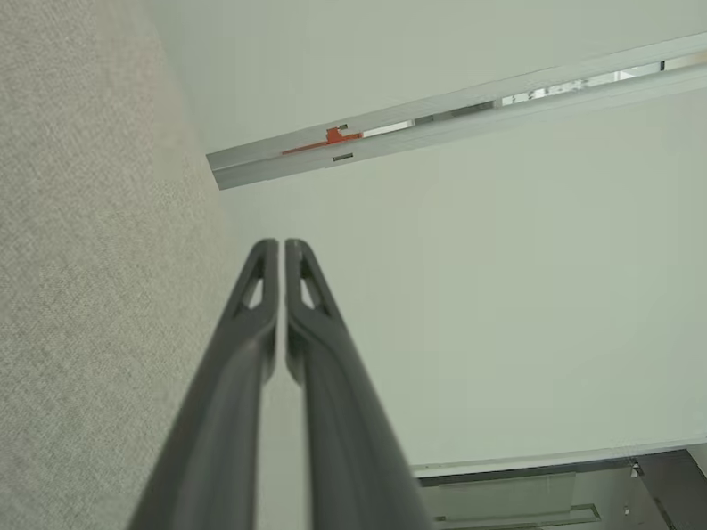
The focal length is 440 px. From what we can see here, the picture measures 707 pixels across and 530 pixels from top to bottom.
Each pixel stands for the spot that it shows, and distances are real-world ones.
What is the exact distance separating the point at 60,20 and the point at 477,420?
117.2 cm

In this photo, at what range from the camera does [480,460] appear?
125.1 cm

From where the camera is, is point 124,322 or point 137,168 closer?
point 124,322

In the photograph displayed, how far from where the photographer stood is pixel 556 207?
823 millimetres

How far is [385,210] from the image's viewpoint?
31.93 inches

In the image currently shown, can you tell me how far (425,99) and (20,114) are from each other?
2.051 feet

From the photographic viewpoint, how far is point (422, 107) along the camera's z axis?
708 millimetres

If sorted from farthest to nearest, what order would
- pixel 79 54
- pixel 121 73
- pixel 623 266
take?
pixel 623 266 → pixel 121 73 → pixel 79 54

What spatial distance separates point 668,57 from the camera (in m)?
0.68

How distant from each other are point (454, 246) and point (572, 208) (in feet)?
0.67

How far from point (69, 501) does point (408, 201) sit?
698mm

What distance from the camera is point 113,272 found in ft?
0.73

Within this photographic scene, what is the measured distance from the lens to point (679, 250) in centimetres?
88.6

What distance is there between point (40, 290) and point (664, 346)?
1158mm

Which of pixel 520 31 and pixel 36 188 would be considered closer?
pixel 36 188

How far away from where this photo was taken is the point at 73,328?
190 mm

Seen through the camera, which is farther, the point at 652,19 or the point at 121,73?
the point at 652,19

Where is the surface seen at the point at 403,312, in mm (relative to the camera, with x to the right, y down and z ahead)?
(99, 96, 950)

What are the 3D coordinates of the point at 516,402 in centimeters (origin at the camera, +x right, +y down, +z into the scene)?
(36.9, 31.5, 111.8)

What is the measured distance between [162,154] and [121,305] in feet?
0.43

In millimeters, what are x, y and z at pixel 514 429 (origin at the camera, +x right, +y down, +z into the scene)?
(385, 400, 1179)

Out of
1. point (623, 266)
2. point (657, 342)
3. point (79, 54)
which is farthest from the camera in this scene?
point (657, 342)

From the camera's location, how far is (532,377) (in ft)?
3.52
